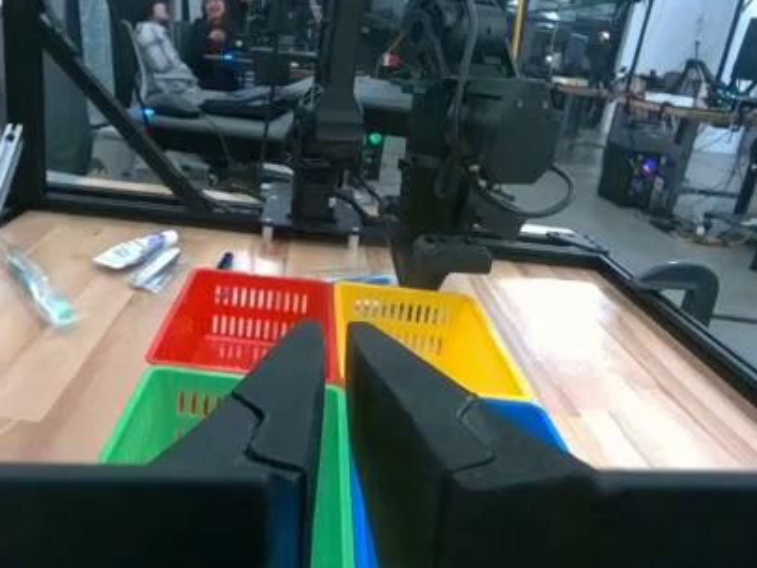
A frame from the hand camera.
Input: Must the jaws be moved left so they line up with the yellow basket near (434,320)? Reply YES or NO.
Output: NO
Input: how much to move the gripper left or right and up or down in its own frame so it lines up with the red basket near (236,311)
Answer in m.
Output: Move the gripper 0.054 meters left and 0.171 meters down.
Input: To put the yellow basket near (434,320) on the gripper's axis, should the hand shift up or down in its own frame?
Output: It's down.
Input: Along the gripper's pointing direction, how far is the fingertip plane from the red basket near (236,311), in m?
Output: About 0.343 meters.
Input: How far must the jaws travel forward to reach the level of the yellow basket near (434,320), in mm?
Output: 342 millimeters from the fingertips.
